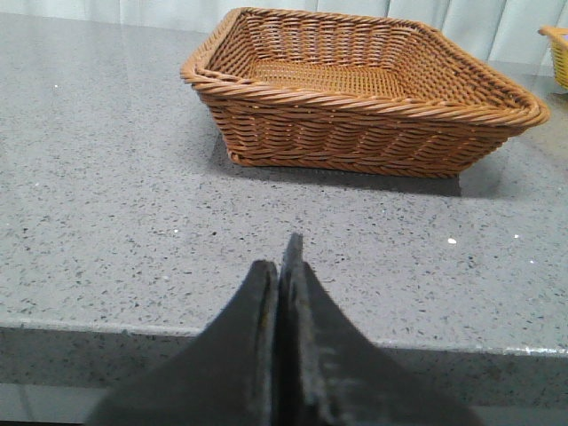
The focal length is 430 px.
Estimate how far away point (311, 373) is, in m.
0.066
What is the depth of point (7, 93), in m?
0.400
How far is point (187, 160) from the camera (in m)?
0.316
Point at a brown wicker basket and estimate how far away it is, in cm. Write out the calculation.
Location: (355, 98)
Opposite edges: (186, 83), (544, 104)
Size in pixels = √((544 - 186)² + (104 - 83)²) = 359 px
Physical size ≈ 23.0 cm
Depth = focal length · physical size / size in pixels = 430 · 23.0 / 359 = 27.5 cm
